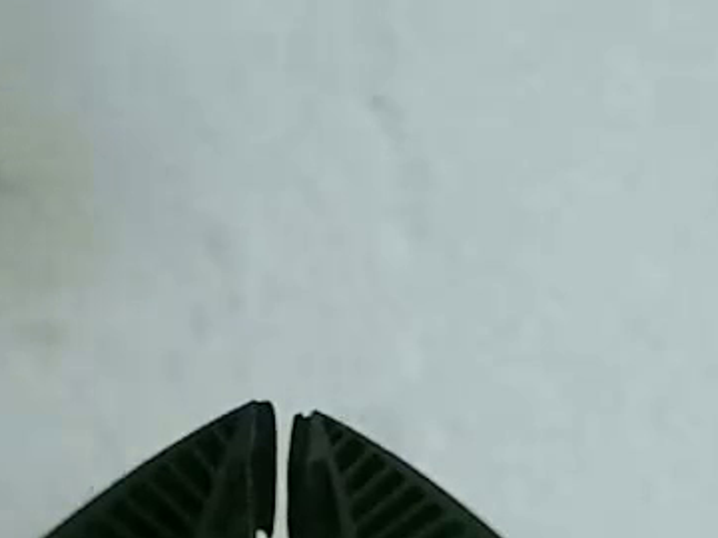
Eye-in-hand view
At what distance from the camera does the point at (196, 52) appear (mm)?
About 199 millimetres
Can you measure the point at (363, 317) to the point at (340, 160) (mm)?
About 37 millimetres
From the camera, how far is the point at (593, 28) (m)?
About 0.20 metres
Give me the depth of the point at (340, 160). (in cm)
About 20 centimetres
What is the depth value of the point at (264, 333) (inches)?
About 8 inches
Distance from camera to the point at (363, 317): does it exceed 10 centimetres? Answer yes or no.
Yes
